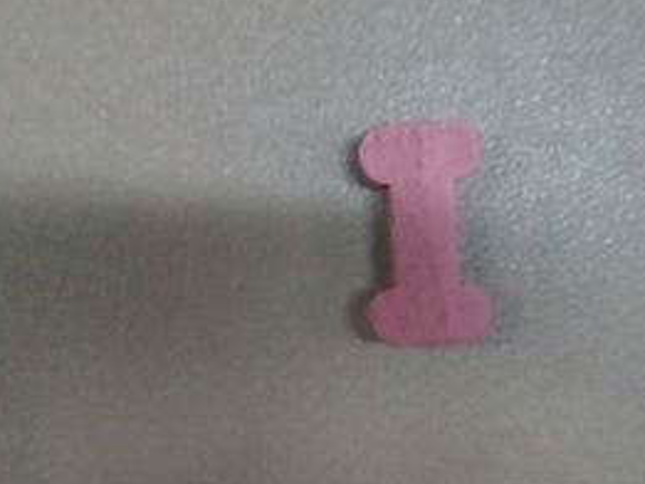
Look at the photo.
1. Guess how far the spot at (248, 285) is from the lens. (Unit: m) Tell me briefly.
It's about 0.142 m away.
2. Estimate the camera's range to the spot at (105, 137). (Unit: m) Tell me briefly.
Estimated at 0.140 m.
3. Camera distance of the spot at (525, 285)? (Unit: m) Tell me briefly.
Maybe 0.143 m.
4. How far back from the lens is the spot at (495, 193)? (Unit: m) Tell me briefly.
Roughly 0.142 m from the viewpoint.
5. How far is the spot at (8, 272) from where the picture was taken? (Unit: m) Tell me briefly.
About 0.140 m from the camera.
